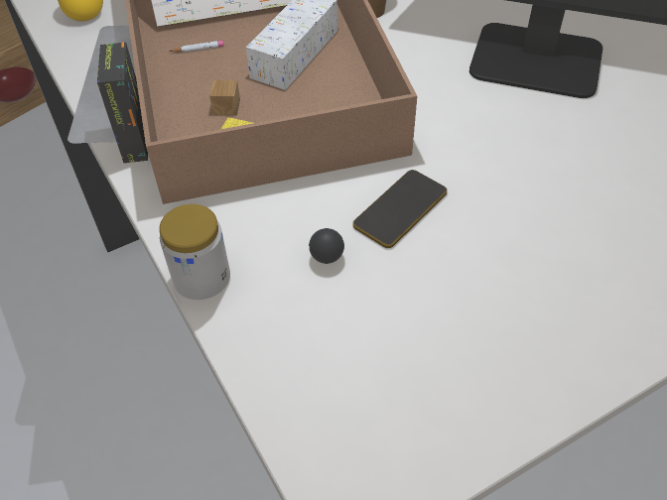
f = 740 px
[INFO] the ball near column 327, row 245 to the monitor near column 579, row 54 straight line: 0.65 meters
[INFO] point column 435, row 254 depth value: 1.05 meters
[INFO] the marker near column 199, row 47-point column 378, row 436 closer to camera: point column 378, row 436
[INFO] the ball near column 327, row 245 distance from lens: 1.01 meters
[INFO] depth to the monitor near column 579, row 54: 1.32 meters
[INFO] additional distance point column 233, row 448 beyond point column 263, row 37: 0.51 meters
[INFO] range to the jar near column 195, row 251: 0.93 meters
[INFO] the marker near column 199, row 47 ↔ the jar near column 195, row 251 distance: 0.57 meters
